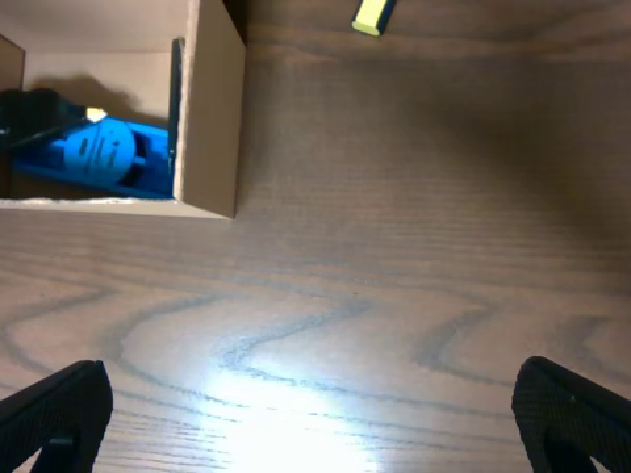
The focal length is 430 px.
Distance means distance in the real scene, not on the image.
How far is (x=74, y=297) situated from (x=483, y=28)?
1.213 feet

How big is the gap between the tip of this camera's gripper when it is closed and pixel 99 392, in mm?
46

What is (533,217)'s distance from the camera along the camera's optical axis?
0.983ft

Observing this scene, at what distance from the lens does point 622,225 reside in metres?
0.294

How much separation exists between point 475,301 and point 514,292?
0.091ft

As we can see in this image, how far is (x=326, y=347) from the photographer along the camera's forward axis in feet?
1.010

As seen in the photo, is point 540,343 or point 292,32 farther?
point 292,32

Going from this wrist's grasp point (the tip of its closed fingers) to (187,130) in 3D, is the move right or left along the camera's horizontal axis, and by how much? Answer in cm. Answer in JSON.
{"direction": "left", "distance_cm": 6.6}

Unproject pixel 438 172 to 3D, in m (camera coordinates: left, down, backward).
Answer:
(-0.088, -0.046, -0.308)

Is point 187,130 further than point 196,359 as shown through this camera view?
No

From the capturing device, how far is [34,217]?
0.335 m

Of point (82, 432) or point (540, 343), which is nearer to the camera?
point (82, 432)

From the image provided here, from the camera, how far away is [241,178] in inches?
12.64

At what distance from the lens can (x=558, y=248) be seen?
0.973ft

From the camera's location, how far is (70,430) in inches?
3.24

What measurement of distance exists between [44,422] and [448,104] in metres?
0.305

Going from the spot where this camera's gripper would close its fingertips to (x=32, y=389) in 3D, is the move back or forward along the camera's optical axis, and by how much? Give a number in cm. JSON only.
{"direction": "back", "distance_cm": 1.7}

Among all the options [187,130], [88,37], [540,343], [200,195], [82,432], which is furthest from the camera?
[88,37]

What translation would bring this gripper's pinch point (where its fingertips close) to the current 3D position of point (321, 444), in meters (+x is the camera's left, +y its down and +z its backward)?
(-0.006, 0.114, -0.209)

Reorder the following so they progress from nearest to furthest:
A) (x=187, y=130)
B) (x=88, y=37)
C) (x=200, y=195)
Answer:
(x=187, y=130), (x=200, y=195), (x=88, y=37)

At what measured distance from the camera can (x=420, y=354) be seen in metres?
0.301

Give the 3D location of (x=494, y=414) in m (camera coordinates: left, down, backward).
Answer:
(-0.124, 0.123, -0.294)

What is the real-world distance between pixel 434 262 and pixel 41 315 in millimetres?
304

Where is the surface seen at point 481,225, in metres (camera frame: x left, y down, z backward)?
(-0.117, -0.008, -0.303)

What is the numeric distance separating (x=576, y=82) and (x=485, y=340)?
0.637 feet

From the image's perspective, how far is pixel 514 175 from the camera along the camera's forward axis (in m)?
0.303

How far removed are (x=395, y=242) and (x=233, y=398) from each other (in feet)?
0.539
